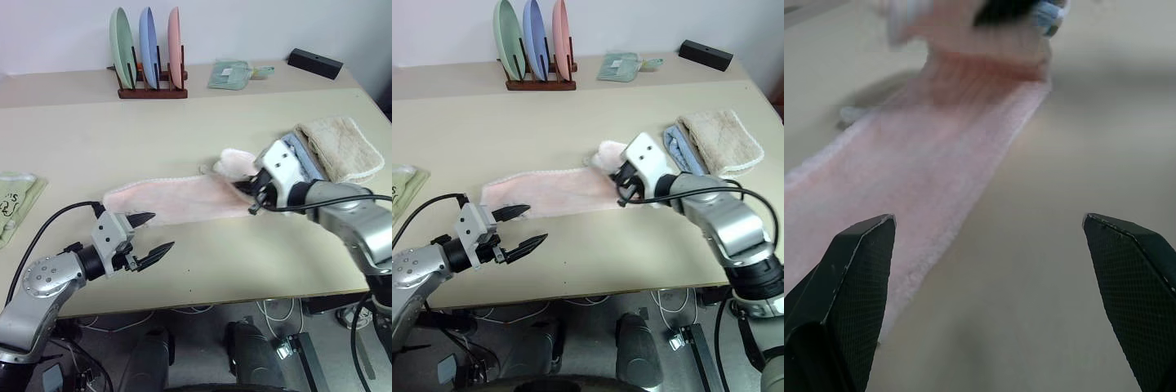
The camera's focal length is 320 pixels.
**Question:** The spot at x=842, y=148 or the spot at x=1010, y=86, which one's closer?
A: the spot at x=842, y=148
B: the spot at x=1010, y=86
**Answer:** A

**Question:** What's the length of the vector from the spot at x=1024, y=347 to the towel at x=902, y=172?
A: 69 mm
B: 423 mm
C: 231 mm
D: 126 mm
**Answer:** D

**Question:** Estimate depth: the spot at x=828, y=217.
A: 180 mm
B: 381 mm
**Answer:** A

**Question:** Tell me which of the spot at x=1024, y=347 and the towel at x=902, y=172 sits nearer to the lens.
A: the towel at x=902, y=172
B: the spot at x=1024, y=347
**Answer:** B

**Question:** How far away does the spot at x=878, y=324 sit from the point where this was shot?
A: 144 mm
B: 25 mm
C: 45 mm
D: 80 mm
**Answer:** D

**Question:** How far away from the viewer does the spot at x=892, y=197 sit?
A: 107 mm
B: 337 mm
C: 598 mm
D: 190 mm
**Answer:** D

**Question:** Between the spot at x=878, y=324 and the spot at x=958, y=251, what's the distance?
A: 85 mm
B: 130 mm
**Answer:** A

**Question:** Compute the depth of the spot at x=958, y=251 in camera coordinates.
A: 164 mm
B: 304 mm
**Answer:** A

